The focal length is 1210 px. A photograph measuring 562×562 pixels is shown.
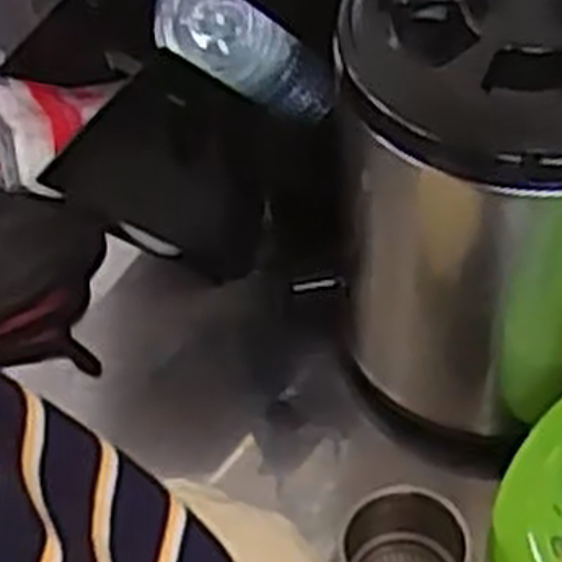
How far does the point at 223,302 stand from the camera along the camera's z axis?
0.904m

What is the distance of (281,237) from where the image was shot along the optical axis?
2.599ft

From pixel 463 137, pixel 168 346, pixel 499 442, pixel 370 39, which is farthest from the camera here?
pixel 168 346

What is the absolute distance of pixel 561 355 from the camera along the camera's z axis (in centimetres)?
73.8

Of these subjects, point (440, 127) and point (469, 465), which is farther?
point (469, 465)

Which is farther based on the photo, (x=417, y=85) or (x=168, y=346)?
(x=168, y=346)

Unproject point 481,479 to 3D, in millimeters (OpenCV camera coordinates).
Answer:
(132, 130, 798)

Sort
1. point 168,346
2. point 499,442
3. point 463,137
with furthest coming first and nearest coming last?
point 168,346, point 499,442, point 463,137

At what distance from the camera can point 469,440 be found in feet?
2.587

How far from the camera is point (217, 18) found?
0.773 metres

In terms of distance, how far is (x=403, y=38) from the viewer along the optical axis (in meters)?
0.680

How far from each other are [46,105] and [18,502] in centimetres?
50.5

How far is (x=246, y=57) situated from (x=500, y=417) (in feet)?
0.943

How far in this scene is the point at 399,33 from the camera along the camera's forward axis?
0.680 metres

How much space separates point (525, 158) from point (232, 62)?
0.859 ft

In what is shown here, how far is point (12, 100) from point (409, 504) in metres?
0.353

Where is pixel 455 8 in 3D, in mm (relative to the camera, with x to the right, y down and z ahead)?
(98, -154, 669)

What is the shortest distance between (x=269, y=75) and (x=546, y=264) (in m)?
0.224

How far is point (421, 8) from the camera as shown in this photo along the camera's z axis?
0.676 m

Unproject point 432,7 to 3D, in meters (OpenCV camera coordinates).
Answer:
(0.086, -0.156, 0.674)

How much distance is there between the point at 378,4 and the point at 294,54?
71 mm

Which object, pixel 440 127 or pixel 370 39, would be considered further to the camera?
pixel 370 39

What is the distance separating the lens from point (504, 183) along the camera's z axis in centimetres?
61.5
